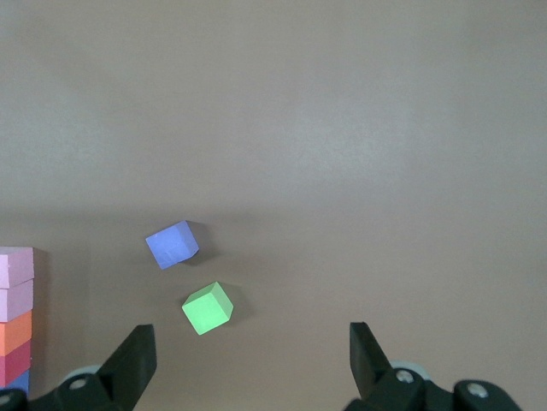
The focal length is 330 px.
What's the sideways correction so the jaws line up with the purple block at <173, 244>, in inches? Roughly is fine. Centering the tool tip on the purple block at <173, 244> calls for a sideways translation of 6 in left.
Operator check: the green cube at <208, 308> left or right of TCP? Relative to the end effector, the green cube at <208, 308> falls on the left.
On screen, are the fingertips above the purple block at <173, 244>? No.
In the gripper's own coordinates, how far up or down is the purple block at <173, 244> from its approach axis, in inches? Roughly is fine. For the arm to point straight at the purple block at <173, 244>, its up/down shift in the end effector's frame is 2 in down.
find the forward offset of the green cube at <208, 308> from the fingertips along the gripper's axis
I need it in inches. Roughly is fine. In the gripper's forward direction, the gap from the tips to the green cube at <208, 308> measures 15 in.
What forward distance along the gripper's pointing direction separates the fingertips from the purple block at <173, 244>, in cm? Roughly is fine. The along-axis distance from the fingertips to the purple block at <173, 244> works out to 39 cm.
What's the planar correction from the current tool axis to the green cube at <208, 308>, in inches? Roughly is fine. To center the green cube at <208, 308> on the tool axis, the gripper moves 4 in left and 6 in down.
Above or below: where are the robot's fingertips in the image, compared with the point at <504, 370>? In the image, the robot's fingertips are above the point at <504, 370>.
